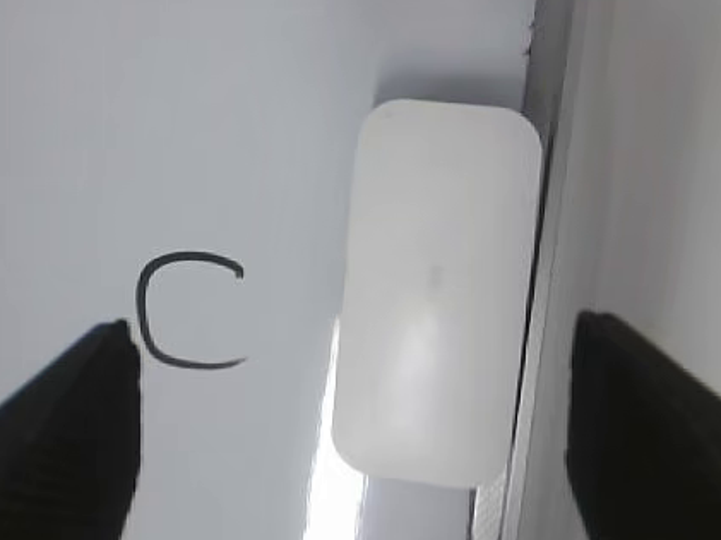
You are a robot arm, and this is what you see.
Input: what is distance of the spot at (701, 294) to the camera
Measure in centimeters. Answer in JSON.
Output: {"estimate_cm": 30.9}
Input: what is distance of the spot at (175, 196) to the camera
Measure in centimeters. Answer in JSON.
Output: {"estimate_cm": 31.7}
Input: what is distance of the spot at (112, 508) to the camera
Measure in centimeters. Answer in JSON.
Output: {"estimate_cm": 11.0}
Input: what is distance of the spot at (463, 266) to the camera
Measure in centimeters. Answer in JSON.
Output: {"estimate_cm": 30.7}
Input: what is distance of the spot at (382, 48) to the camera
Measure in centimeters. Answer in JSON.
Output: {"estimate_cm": 29.8}
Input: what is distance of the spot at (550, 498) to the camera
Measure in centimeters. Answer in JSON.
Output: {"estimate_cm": 32.8}
